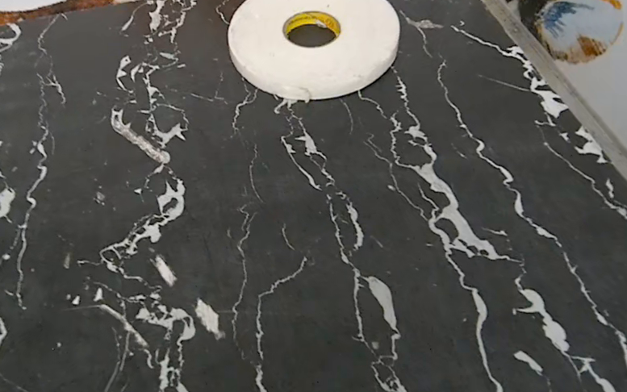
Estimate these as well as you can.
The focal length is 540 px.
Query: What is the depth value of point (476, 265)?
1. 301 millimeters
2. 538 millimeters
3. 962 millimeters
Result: 1
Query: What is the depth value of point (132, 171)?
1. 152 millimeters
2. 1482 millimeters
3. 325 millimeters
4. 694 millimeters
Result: 3
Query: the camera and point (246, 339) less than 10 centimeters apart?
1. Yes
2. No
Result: 2
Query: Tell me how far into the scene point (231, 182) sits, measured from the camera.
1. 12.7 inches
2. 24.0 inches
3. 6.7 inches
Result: 1
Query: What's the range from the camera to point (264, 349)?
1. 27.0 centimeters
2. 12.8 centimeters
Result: 1
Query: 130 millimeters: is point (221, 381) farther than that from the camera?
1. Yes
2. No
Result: 1
